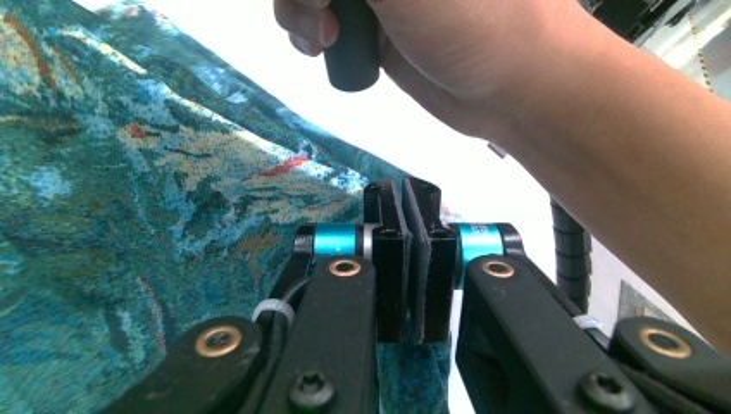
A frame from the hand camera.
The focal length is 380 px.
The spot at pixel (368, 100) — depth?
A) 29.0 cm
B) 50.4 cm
A
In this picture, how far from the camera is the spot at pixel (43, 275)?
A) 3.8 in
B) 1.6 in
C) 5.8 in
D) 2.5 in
C
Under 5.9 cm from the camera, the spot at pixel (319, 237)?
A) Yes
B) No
B
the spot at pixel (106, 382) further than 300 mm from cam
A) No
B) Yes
A
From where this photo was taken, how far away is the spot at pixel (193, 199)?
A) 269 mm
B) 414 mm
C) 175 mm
C
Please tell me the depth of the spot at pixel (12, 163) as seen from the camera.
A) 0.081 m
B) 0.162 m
B
